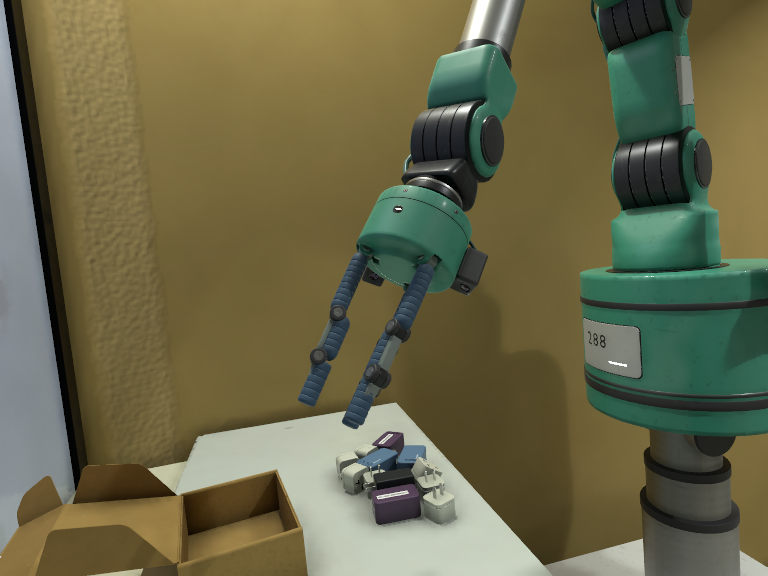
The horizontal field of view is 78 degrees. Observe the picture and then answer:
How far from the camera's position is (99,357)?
92.2cm

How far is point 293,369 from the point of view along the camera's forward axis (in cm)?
110.1

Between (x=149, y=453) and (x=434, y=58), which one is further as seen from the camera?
(x=434, y=58)

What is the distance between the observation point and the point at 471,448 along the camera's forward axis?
4.010 feet

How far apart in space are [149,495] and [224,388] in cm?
44.4

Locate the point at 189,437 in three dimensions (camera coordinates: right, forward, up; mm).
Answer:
(-423, 1026, -325)

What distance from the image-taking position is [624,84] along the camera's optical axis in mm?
819

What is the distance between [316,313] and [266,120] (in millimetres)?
451

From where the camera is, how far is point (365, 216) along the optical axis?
3.685ft

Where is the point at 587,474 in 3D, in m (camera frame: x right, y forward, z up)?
(0.566, 1.311, -0.518)

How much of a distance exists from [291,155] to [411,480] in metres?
0.746

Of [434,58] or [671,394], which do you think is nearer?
[671,394]

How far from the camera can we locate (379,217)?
428 mm

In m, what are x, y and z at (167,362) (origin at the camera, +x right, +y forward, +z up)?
(-0.459, 0.999, -0.158)

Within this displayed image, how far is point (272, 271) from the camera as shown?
1077 millimetres

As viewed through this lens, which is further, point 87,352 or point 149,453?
point 149,453

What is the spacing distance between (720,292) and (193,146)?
1.018 metres

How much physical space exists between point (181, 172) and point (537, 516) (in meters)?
1.243

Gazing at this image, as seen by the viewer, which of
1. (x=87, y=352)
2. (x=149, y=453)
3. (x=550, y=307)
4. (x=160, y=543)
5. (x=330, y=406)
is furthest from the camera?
(x=550, y=307)

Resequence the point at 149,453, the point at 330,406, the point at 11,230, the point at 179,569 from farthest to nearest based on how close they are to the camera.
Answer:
the point at 330,406
the point at 149,453
the point at 11,230
the point at 179,569

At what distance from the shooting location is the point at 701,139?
80.1cm

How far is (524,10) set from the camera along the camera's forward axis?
1191mm

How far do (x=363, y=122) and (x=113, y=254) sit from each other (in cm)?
61.1
